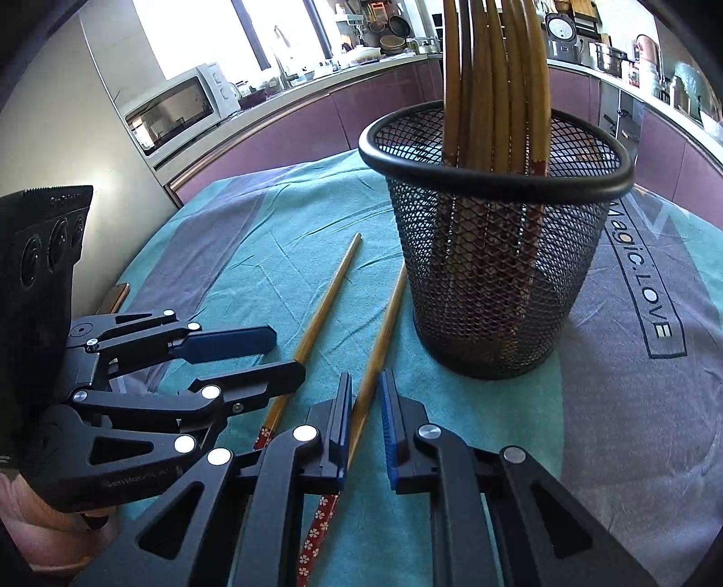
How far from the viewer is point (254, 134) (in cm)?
61.1

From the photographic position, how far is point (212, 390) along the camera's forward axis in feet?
0.306

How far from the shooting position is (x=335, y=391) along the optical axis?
0.425ft

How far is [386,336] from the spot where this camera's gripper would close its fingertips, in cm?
2.9

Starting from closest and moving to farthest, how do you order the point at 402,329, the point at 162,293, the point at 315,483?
the point at 315,483 → the point at 402,329 → the point at 162,293

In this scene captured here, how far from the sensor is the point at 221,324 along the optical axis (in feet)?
0.591

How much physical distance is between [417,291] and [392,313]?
34 mm

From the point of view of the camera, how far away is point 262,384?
0.365ft

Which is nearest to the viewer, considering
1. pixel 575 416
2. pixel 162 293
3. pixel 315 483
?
pixel 315 483

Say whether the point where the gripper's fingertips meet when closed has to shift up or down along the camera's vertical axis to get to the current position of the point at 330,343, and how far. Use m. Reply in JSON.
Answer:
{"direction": "up", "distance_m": 0.020}

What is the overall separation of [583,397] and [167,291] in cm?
33.9

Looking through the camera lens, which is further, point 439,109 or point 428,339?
point 428,339

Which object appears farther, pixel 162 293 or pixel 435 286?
pixel 162 293

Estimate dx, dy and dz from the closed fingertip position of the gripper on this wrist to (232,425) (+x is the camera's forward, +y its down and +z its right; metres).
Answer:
(0.002, 0.025, -0.073)

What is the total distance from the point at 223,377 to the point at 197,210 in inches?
14.61

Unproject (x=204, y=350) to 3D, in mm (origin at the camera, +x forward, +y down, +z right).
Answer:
(128, 20, -84)

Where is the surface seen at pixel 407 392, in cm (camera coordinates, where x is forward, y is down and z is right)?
(12.0, 3.5, 2.0)

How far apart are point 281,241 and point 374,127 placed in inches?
6.26

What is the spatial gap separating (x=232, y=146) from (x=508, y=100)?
0.731 metres

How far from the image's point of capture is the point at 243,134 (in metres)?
0.583

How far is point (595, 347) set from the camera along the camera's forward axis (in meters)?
0.101

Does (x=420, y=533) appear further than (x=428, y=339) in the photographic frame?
No

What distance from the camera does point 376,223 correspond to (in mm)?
198

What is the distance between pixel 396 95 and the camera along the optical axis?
3.919ft

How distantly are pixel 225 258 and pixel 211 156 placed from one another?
518 mm

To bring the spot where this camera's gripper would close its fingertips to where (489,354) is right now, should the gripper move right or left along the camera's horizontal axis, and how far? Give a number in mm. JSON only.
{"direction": "right", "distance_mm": 49}

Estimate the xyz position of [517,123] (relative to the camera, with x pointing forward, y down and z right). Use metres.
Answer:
(0.073, -0.070, 0.057)
